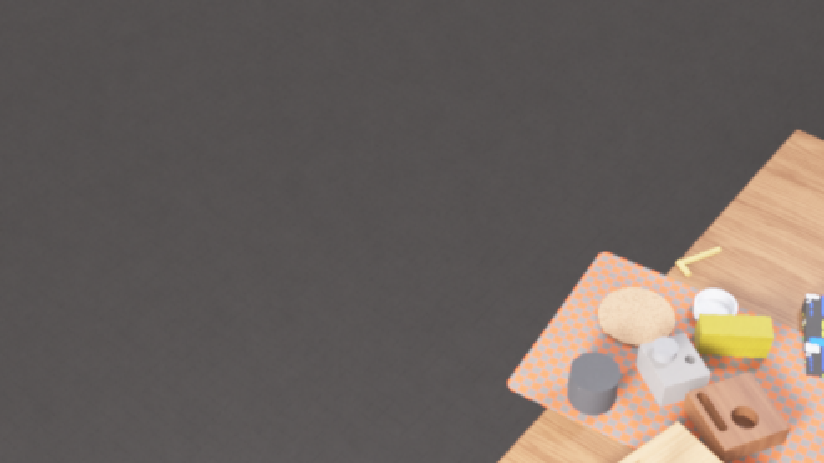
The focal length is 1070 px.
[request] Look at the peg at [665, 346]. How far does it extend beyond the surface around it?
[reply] 1.3 cm
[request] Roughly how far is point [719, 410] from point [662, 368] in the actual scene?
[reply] 7.7 cm
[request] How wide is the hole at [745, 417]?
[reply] 3.1 cm
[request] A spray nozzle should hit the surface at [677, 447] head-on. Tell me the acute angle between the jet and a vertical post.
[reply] 0°
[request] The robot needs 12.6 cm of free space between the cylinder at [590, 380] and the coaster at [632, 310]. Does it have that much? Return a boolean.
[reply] false
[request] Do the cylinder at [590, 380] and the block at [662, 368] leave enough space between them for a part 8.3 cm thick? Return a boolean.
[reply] false
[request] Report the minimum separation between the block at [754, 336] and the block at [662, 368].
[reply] 1.8 cm
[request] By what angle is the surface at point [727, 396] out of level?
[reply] 0°
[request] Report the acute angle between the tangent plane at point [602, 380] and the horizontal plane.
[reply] 1°
